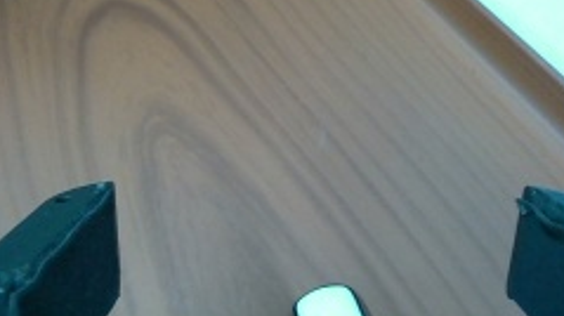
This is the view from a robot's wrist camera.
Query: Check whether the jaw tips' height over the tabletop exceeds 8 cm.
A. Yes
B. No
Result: B
